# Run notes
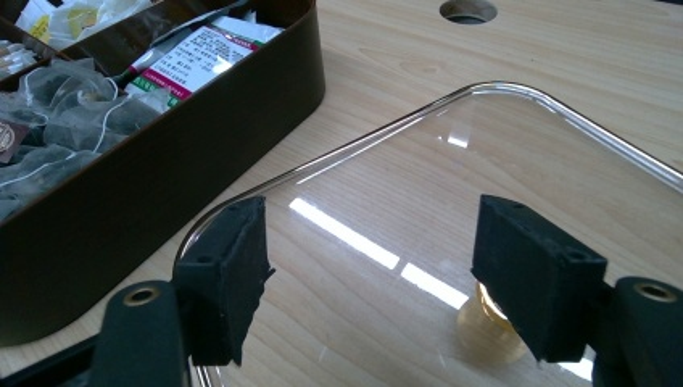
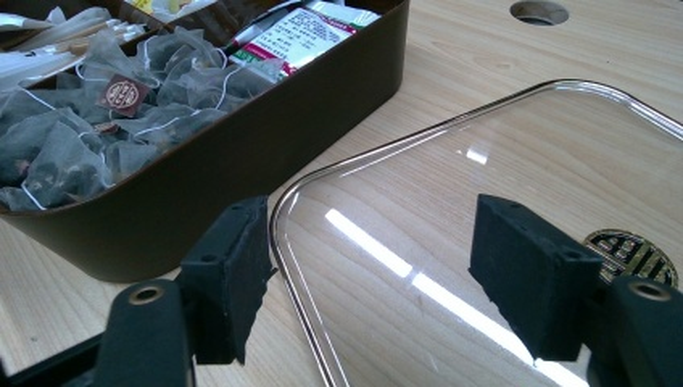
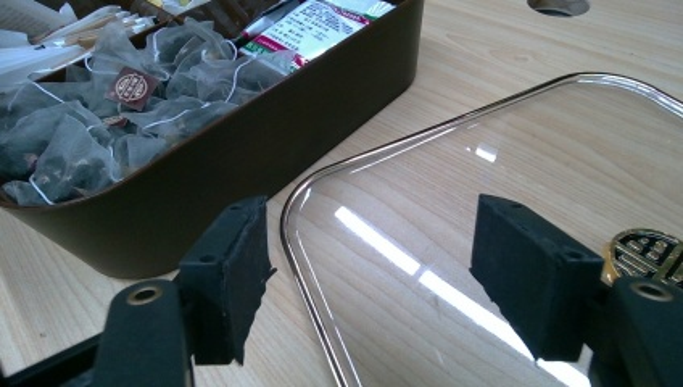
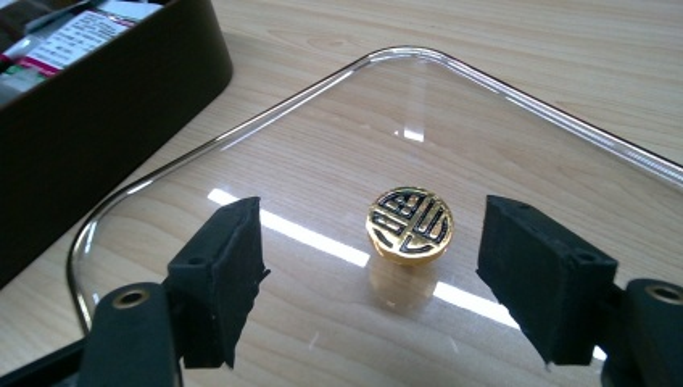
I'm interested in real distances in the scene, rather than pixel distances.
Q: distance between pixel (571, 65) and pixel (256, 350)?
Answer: 25.8 cm
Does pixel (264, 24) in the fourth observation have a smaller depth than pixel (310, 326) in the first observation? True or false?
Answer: False
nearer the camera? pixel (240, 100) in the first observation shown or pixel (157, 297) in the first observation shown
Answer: Pixel (157, 297) in the first observation shown
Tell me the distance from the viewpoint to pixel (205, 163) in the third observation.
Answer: 14.8 cm
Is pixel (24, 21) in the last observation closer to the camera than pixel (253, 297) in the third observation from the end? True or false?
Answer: False
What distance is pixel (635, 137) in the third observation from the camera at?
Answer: 20.6 cm
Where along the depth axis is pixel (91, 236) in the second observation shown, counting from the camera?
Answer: 14.0 cm
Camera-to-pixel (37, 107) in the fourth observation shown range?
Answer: 14.7 cm
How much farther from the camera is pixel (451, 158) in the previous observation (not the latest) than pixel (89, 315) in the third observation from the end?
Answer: 4.0 cm
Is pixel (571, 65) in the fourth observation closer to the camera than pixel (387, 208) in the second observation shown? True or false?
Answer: False
